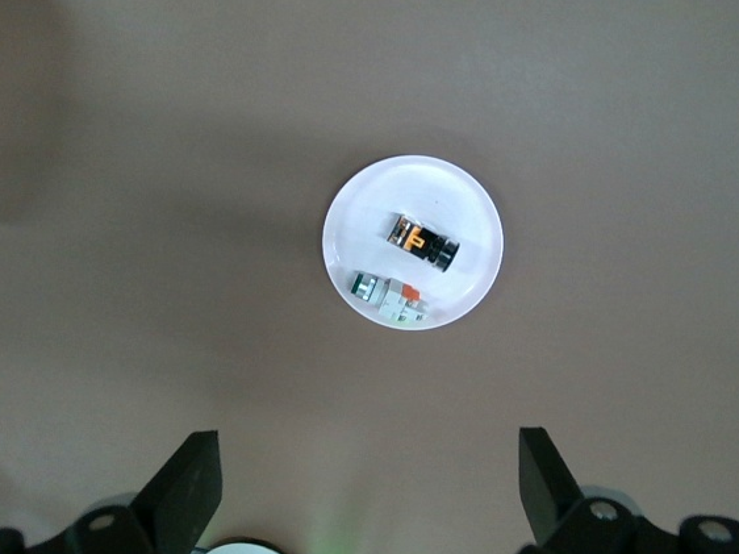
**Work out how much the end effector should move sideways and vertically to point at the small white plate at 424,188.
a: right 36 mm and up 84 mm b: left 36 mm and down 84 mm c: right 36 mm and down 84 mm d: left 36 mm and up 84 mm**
a: right 36 mm and up 84 mm

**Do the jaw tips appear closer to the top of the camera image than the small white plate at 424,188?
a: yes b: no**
b: no

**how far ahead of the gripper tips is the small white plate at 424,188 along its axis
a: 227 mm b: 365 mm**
b: 365 mm

